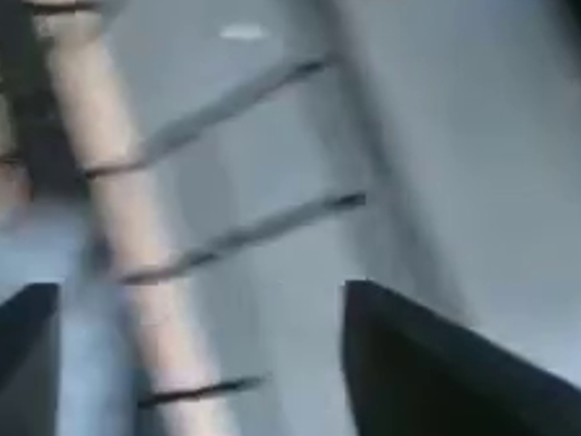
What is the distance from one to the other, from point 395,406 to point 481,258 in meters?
1.964

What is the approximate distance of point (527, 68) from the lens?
8.025ft

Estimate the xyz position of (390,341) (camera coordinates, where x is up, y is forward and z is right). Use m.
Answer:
(-0.013, 0.094, 0.010)

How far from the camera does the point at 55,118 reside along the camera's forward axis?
24.3 centimetres

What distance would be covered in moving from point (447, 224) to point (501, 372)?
1.912 meters

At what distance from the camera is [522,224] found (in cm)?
216.4

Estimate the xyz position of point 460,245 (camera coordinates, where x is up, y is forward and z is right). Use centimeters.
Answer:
(-5.7, 198.3, 36.5)

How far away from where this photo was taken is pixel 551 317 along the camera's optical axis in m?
2.105

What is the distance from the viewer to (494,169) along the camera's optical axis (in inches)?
85.25

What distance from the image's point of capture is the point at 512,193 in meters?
2.180

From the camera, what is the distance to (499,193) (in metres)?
2.146

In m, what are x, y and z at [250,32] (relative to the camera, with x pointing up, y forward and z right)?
(0.358, 1.620, -0.081)

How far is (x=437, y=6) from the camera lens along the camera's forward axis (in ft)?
7.404

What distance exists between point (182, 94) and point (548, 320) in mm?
1091

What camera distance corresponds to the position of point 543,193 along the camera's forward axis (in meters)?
2.277
